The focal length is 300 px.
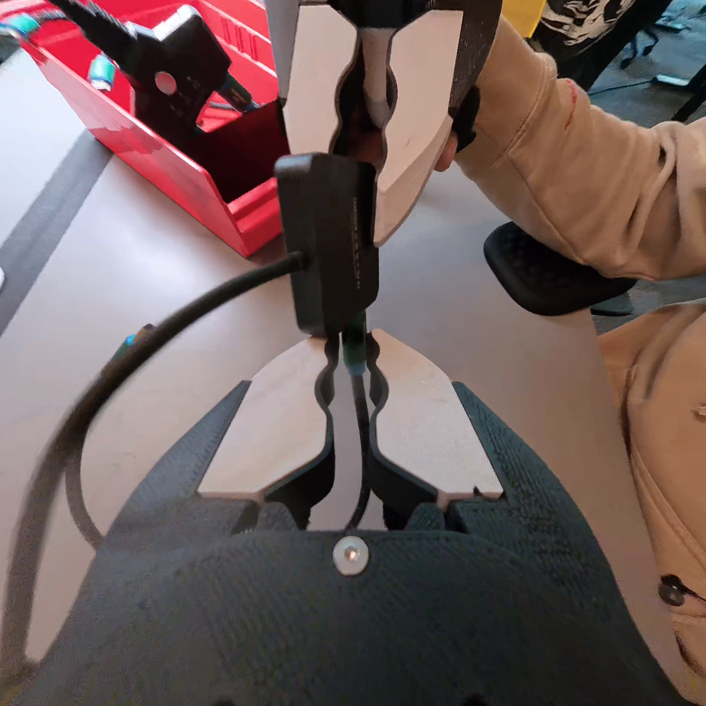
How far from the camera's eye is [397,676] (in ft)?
0.13

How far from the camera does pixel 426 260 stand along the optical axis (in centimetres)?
33.7

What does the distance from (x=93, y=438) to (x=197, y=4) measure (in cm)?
50.0

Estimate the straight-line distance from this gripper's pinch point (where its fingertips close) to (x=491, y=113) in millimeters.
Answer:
221

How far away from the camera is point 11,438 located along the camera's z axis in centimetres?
22.4

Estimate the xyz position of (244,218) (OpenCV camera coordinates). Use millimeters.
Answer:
(-97, -120, 264)

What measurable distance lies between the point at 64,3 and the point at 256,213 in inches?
5.95

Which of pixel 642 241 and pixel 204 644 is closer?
pixel 204 644

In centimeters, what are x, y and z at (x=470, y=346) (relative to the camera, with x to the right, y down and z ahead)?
(11.9, -0.6, 29.9)

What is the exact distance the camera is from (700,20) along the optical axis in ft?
8.90

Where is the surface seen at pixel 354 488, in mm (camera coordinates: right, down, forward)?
(1, 108, 236)

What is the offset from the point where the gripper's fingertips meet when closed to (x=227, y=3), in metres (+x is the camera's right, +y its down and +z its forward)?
(-0.142, -0.386, 0.191)

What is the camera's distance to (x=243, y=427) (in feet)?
0.26

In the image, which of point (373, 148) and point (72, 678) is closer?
point (72, 678)

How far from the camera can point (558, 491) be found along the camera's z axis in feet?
0.21

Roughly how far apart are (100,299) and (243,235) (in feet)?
0.49

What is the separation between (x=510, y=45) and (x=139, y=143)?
29.8 centimetres

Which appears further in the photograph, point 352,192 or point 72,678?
point 352,192

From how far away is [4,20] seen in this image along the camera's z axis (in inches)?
10.25

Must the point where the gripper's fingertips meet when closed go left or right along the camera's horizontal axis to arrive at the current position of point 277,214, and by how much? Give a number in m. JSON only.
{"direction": "left", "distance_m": 0.071}

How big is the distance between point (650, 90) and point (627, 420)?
3.25 meters

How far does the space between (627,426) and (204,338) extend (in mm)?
414

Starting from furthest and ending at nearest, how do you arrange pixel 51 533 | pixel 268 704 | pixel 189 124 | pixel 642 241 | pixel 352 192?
pixel 642 241
pixel 189 124
pixel 51 533
pixel 352 192
pixel 268 704

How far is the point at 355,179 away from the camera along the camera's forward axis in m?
0.11

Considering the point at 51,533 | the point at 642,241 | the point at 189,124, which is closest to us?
the point at 51,533

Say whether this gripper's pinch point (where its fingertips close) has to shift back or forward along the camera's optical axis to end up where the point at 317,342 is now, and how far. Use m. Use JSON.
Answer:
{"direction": "back", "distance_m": 0.030}

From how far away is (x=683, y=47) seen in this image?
8.069 feet
